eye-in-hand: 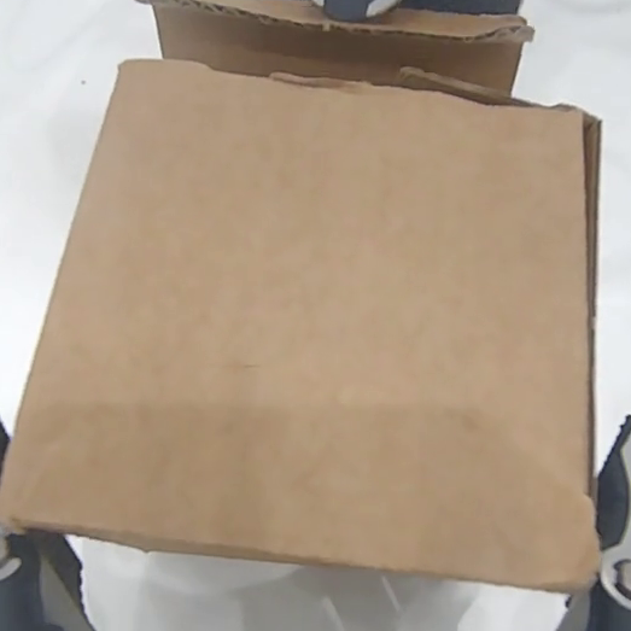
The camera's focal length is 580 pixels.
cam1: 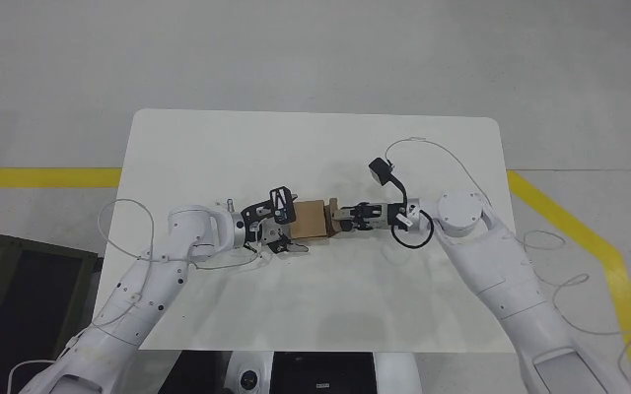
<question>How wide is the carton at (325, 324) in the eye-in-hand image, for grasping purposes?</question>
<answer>8.1 cm</answer>
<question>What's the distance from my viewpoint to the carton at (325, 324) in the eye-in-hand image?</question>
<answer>8.4 cm</answer>
